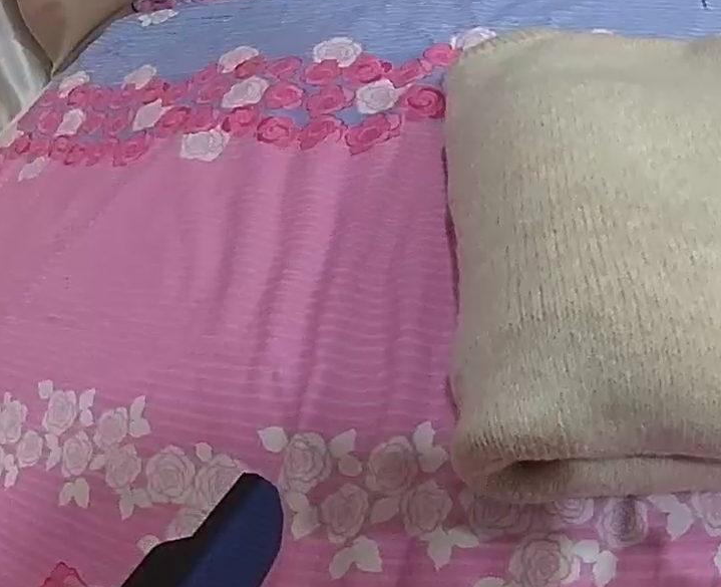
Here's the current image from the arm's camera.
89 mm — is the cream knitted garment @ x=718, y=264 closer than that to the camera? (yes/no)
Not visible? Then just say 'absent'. no
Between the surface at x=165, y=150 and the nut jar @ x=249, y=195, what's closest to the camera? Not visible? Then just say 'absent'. absent
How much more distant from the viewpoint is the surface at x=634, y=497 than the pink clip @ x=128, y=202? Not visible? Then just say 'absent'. absent
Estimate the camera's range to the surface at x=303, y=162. approximately 346 mm
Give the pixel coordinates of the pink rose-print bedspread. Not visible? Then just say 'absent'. x=208, y=294
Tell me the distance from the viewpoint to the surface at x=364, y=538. approximately 211 mm
